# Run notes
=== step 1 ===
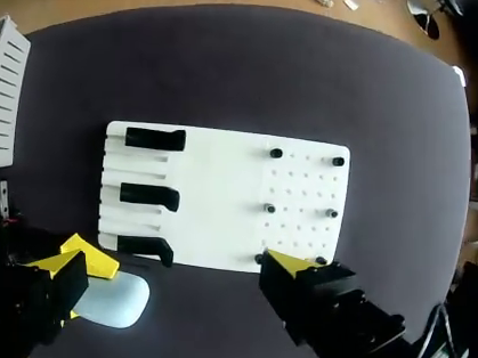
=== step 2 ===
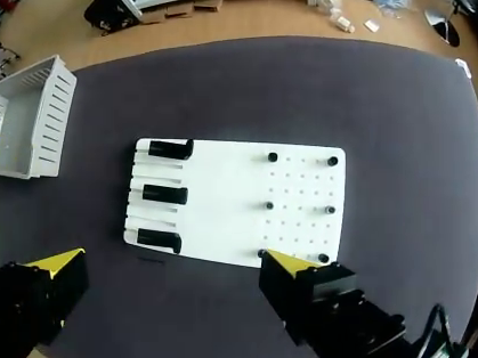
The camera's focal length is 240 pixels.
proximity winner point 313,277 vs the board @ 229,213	point 313,277
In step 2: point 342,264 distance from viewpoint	11.4 inches
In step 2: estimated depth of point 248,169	12.3 inches
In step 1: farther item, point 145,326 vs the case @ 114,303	point 145,326
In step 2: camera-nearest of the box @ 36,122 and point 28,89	the box @ 36,122
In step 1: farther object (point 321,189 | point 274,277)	point 321,189
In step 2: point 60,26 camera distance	57.1 inches
